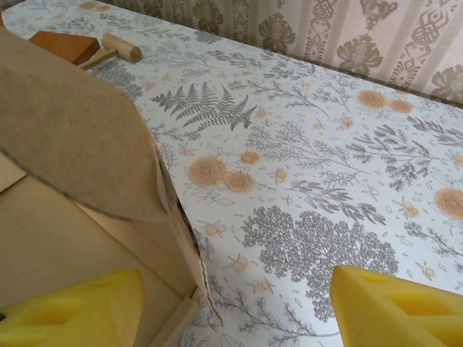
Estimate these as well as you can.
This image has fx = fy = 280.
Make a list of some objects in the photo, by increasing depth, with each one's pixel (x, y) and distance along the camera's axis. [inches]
- orange wooden block: [77, 50]; 18.6 in
- wooden mallet: [113, 45]; 18.7 in

